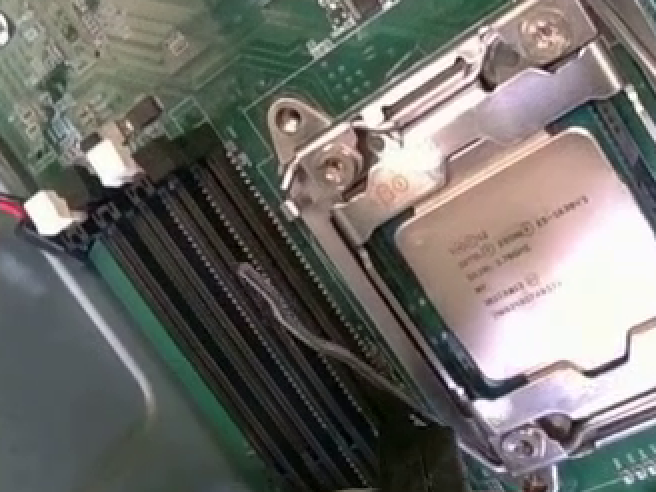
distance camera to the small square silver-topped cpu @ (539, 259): 147 mm
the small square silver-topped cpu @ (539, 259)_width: 42 mm
